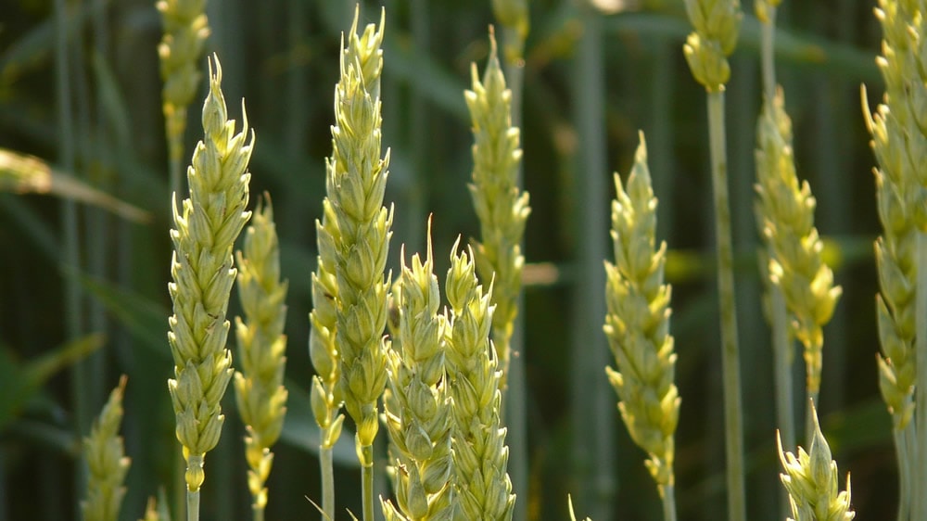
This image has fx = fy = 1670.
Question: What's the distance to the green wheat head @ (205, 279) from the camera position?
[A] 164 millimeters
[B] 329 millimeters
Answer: [B]

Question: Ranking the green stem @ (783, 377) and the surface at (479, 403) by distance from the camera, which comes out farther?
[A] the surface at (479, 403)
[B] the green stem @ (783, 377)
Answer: [B]

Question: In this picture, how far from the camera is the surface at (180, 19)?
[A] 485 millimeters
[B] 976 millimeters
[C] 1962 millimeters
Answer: [A]

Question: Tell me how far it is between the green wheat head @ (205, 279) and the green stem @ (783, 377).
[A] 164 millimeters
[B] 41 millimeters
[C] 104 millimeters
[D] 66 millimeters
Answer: [A]

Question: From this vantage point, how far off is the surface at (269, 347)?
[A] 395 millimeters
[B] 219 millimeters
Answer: [A]

